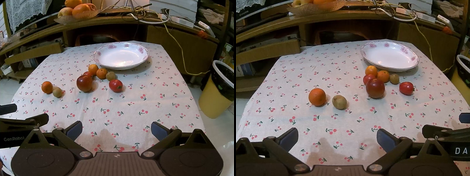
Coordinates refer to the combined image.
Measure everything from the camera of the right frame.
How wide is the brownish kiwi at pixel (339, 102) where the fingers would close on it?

About 2.9 centimetres

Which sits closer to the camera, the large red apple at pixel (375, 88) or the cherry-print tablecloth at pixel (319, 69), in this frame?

The large red apple

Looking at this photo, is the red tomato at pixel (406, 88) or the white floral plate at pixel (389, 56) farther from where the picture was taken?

The white floral plate

